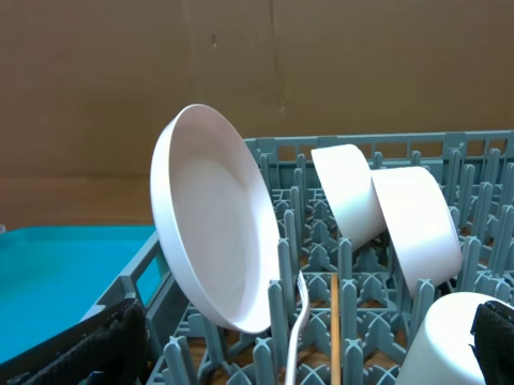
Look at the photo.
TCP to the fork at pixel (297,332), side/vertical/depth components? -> 1.1 centimetres to the left, 13.7 centimetres down and 12.4 centimetres forward, gripper frame.
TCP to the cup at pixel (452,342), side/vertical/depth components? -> 6.7 centimetres to the right, 6.2 centimetres down and 4.7 centimetres forward, gripper frame.
